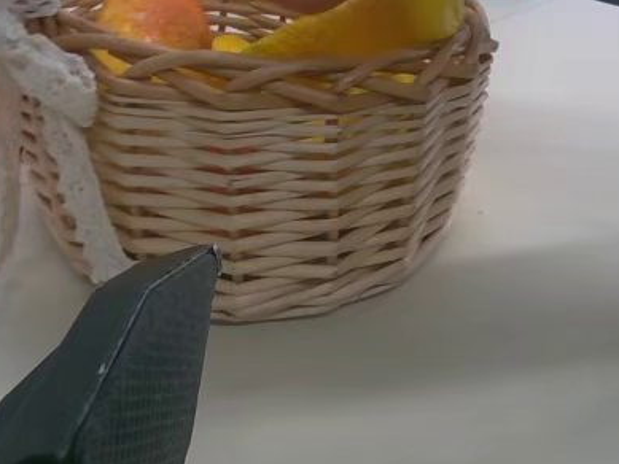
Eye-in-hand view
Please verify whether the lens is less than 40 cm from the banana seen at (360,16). Yes.
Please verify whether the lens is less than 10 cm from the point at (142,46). No.
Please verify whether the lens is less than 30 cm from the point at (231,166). Yes.
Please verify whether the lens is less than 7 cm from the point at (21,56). No.
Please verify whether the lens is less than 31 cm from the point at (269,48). Yes.
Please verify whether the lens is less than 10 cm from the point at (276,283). No.
